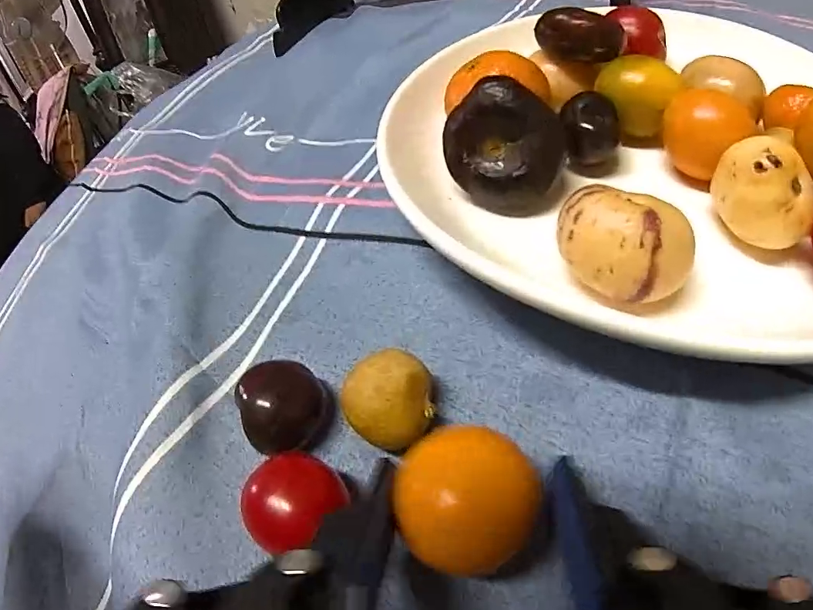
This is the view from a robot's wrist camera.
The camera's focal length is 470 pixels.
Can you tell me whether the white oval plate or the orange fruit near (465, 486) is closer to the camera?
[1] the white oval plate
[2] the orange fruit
[2] the orange fruit

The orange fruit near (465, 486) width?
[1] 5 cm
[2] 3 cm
[2] 3 cm

